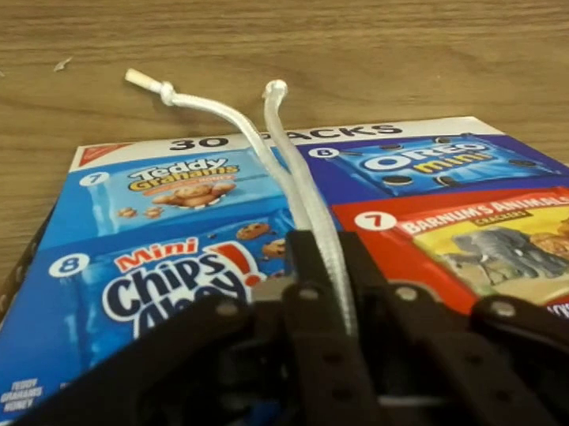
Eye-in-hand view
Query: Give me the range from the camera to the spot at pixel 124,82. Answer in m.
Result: 0.312
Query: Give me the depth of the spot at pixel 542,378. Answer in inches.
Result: 4.8
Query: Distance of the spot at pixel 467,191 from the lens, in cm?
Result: 24.0
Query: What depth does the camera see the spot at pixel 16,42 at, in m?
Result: 0.293
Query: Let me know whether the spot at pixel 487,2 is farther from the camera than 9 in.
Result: Yes.
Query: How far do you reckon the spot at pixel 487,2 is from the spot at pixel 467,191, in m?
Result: 0.143
